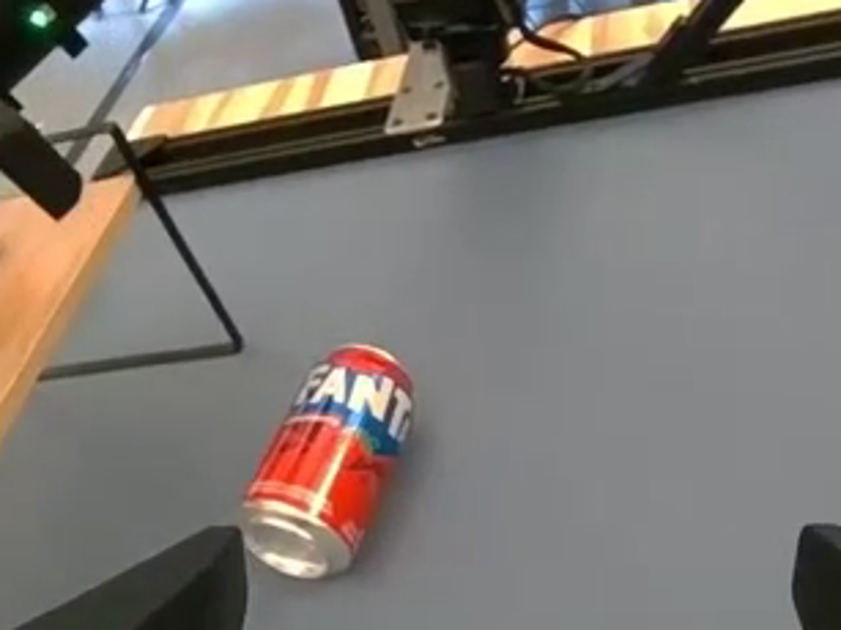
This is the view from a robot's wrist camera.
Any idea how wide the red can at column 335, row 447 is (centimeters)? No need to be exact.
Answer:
6
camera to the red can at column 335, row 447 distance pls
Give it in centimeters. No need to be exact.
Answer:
45
